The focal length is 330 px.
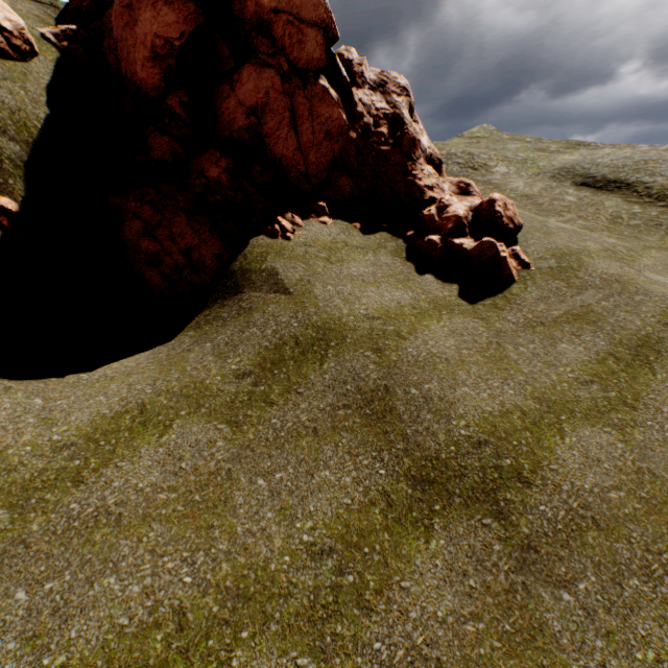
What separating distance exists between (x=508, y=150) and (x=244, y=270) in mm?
45321

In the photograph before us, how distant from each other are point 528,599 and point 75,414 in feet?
24.6

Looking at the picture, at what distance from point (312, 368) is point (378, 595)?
360cm

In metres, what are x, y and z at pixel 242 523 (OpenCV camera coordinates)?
(-1.30, 2.70, 4.77)

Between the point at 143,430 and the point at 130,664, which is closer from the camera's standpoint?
the point at 130,664

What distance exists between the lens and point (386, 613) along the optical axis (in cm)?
421

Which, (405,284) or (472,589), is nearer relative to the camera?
(472,589)

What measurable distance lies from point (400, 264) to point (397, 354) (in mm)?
3896

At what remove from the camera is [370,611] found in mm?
4227

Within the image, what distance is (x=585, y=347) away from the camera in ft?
24.4

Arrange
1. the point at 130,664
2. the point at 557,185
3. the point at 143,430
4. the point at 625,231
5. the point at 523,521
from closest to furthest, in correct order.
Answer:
the point at 130,664 → the point at 523,521 → the point at 143,430 → the point at 625,231 → the point at 557,185

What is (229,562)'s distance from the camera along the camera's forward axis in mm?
4445

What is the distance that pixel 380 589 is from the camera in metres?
4.37

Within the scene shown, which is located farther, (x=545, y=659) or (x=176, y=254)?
(x=176, y=254)

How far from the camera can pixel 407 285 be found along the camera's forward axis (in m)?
8.80

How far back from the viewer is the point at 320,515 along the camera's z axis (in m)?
4.92

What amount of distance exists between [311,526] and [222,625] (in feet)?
4.87

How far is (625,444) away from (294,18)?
12083 mm

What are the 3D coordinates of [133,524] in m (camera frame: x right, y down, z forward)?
(-2.75, 2.61, 4.57)

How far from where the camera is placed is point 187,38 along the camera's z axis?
8672mm

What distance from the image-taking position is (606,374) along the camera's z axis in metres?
6.90

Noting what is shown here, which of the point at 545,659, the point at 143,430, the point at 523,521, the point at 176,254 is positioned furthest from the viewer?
the point at 176,254

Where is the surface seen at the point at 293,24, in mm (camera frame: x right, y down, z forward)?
(-1040, -8006, 8641)
